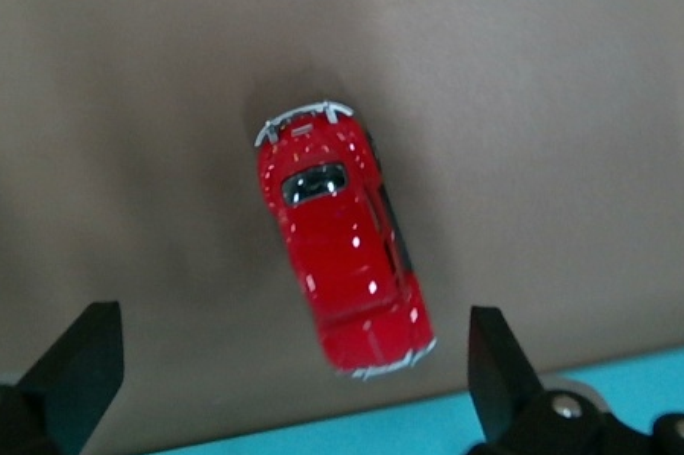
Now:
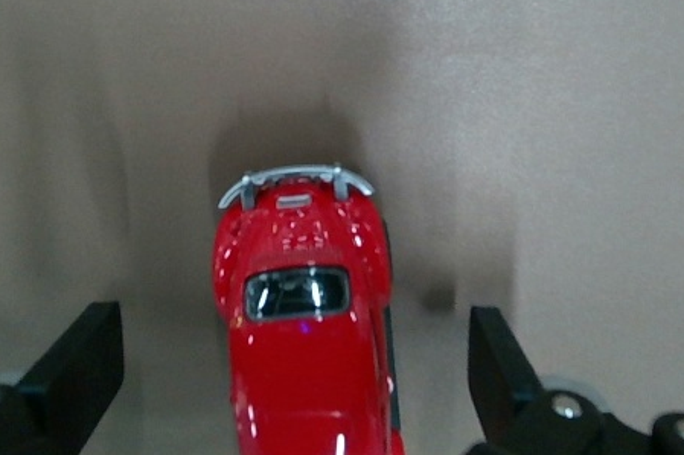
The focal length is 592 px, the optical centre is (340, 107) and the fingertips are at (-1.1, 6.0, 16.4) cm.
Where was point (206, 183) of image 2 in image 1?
[244, 133]
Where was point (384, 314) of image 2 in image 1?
[377, 188]
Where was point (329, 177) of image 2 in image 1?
[321, 109]
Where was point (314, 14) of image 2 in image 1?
[289, 3]
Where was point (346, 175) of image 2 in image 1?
[332, 105]
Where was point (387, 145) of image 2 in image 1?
[359, 80]
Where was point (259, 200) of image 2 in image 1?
[280, 134]
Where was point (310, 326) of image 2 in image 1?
[327, 201]
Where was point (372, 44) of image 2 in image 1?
[334, 15]
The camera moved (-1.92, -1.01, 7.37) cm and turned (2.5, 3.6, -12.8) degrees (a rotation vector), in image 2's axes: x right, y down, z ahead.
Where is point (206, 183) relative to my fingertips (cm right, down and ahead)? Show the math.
Same point in image 1: (244, 133)
Lens distortion: small
Corrected for the turn = (244, 133) rotated by (-2.5, -3.6, 12.8) degrees = (199, 133)
Shift in y = 133 - 183 = -50 px
Pixels from centre = 133 - 107 = 26 px
Depth = (focal length * move down - pixels from centre * move ahead) / shift = (592 * (-1.01) - 26 * 7.37) / (-50) = (-597.92 - 191.62) / (-50) = -789.54 / (-50) = 15.8 cm
Right of the camera = (x - centre x) * depth / focal length = (206 - 340) * 15.8 / 592 = -3.6 cm
Down from the camera = (y - centre y) * depth / focal length = (183 - 107) * 15.8 / 592 = 2.0 cm
From the fingertips = (right, down, depth) - fingertips = (-3.6, 2.0, 15.8) - (-1.1, 6.0, 16.4) = (-2.5, -4.0, -0.6) cm
If I closed now, would that point be between the fingertips? no
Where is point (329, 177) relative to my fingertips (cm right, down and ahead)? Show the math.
Same point in image 1: (321, 109)
Lens distortion: small
Corrected for the turn = (321, 109) rotated by (-2.5, -3.6, 12.8) degrees = (281, 126)
Shift in y = 126 - 177 = -51 px
Pixels from centre = 126 - 107 = 19 px
Depth = (focal length * move down - pixels from centre * move ahead) / shift = (592 * (-1.01) - 19 * 7.37) / (-51) = (-597.92 - 140.03) / (-51) = -737.95 / (-51) = 14.5 cm
Right of the camera = (x - centre x) * depth / focal length = (329 - 340) * 14.5 / 592 = -0.3 cm
Down from the camera = (y - centre y) * depth / focal length = (177 - 107) * 14.5 / 592 = 1.7 cm
From the fingertips = (right, down, depth) - fingertips = (-0.3, 1.7, 14.5) - (-1.1, 6.0, 16.4) = (0.8, -4.3, -1.9) cm
If I closed now, would that point be between the fingertips? no
